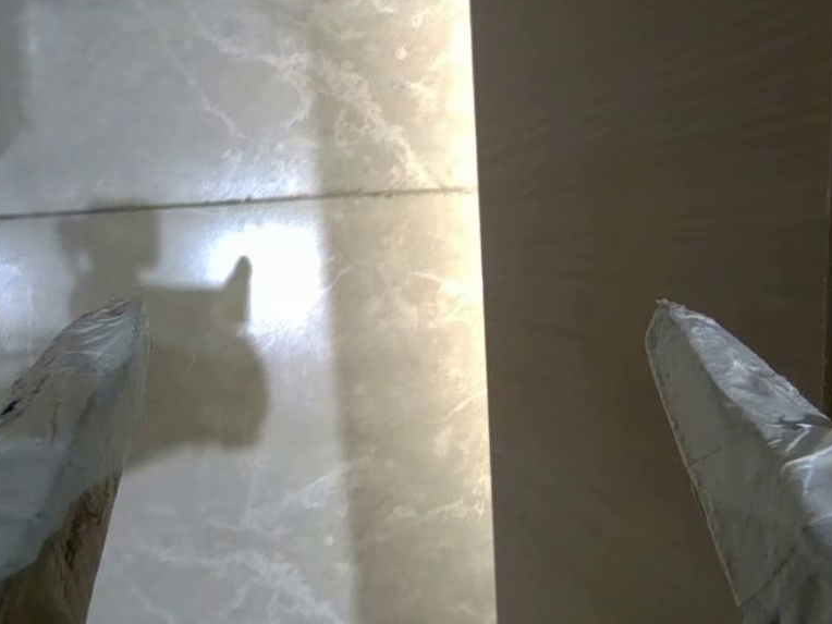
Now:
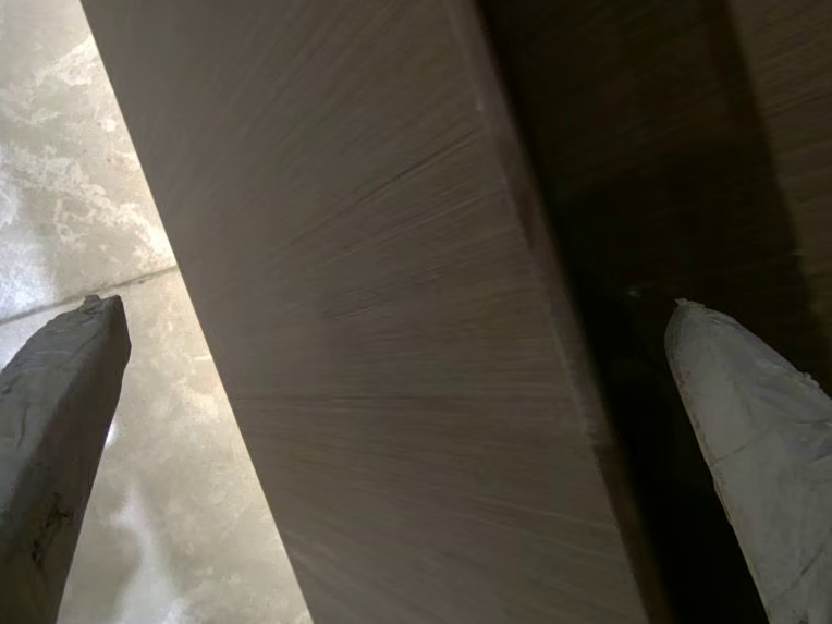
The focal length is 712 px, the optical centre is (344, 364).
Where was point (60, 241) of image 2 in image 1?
[334, 144]
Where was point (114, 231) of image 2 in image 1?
[379, 147]
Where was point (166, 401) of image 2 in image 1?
[379, 301]
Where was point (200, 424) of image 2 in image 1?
[401, 328]
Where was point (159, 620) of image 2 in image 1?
[323, 473]
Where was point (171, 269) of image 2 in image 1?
[416, 192]
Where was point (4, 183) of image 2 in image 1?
[305, 85]
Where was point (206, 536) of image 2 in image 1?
[377, 420]
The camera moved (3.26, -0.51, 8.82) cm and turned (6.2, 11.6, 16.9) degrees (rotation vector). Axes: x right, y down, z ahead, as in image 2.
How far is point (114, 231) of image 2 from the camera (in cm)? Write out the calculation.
Match in image 1: (379, 147)
Lens distortion: small
Corrected for the turn = (379, 147) rotated by (-6.2, -11.6, -16.9) degrees = (184, 245)
Disparity in x = 184 - 114 = 70 px
Pixels from centre = 184 - 344 = -160 px
Depth = (focal length * move right - pixels from centre * move ahead) / disparity = (712 * 3.26 - (-160) * 8.82) / 70 = (2321.12 - (-1411.2)) / 70 = 3732.32 / 70 = 53.3 cm
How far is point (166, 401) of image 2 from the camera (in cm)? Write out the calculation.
Match in image 1: (379, 301)
Lens distortion: small
Corrected for the turn = (379, 301) rotated by (-6.2, -11.6, -16.9) degrees = (227, 391)
Disparity in x = 227 - 166 = 61 px
Pixels from centre = 227 - 344 = -117 px
Depth = (focal length * move right - pixels from centre * move ahead) / disparity = (712 * 3.26 - (-117) * 8.82) / 61 = (2321.12 - (-1031.94)) / 61 = 3353.06 / 61 = 55.0 cm
